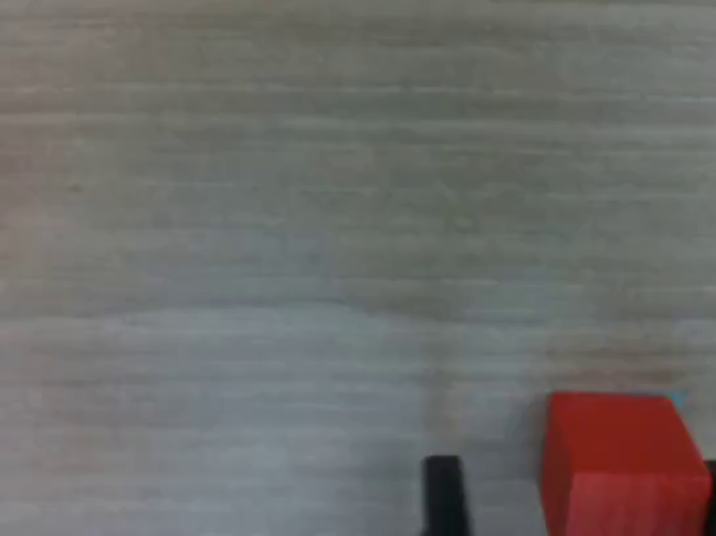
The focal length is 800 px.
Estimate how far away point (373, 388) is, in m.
0.166
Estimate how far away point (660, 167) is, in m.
0.148
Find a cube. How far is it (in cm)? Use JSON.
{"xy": [624, 473], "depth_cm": 14.1}
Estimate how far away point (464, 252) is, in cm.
15.5
